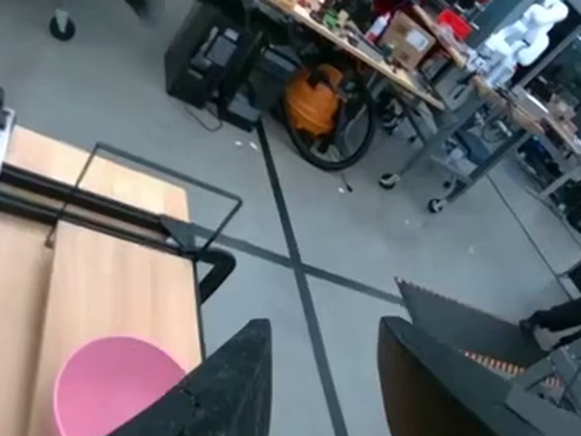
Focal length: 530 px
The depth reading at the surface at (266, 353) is 0.1 m.
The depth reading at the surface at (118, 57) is 2.9 m.
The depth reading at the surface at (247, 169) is 2.9 m.
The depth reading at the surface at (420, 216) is 3.9 m.
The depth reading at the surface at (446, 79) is 3.6 m.
